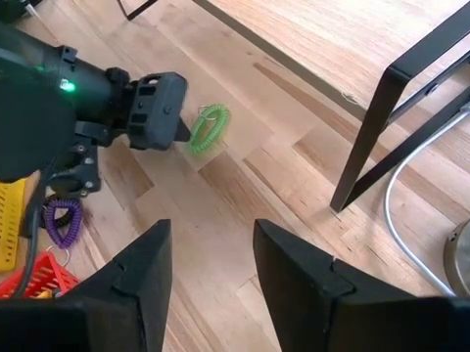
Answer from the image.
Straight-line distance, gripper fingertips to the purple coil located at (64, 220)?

28.6 centimetres.

